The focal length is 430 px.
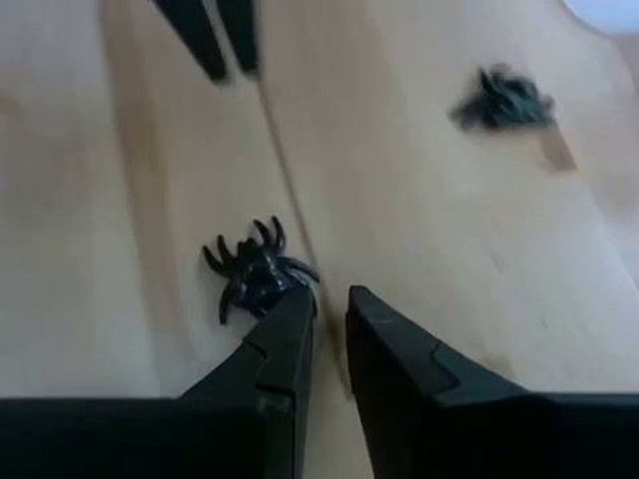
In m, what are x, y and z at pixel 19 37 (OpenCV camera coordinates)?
(-0.094, -0.063, 0.128)

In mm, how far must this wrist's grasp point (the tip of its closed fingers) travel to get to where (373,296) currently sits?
13

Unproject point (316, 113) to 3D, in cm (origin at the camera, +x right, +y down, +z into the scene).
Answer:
(-0.1, -3.8, 13.1)

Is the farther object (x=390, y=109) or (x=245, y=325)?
(x=390, y=109)

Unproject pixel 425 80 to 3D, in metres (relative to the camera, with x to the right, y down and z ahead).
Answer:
(0.033, -0.050, 0.138)

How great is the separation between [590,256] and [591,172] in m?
0.027

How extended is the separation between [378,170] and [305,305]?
52 mm

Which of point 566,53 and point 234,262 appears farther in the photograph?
point 566,53

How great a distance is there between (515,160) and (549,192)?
13mm

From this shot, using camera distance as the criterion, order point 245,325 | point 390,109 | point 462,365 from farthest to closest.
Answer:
point 390,109, point 245,325, point 462,365

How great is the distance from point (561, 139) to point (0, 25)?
17.8 cm

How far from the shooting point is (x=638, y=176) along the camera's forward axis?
13.6cm

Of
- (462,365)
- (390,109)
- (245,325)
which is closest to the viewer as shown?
(462,365)

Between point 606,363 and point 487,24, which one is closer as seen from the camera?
point 606,363

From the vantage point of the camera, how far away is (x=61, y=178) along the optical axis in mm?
116

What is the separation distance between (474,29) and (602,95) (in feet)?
0.150

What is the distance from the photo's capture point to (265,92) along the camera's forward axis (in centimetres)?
13.1

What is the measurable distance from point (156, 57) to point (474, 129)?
0.329ft

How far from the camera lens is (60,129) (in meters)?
0.121

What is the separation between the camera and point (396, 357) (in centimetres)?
7.2

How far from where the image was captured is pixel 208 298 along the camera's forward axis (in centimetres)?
11.1

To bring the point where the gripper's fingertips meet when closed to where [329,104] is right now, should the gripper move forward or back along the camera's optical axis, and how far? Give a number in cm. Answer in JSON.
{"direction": "forward", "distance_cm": 2.3}

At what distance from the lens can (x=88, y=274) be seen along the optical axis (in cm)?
10.9

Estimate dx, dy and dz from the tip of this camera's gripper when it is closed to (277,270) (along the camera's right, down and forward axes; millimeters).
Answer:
(-15, -10, 5)

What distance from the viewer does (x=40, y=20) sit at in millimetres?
131

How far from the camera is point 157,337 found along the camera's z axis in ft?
0.350

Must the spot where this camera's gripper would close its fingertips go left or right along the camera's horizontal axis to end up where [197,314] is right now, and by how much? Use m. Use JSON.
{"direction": "left", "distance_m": 0.035}
